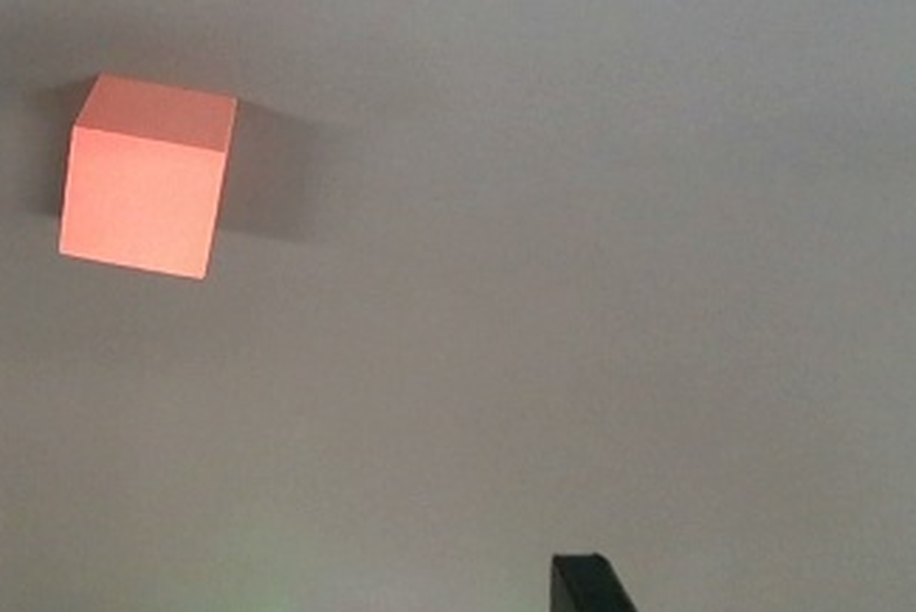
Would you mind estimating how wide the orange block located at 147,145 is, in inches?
about 2.4 inches
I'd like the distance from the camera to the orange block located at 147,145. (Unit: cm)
about 43.4 centimetres
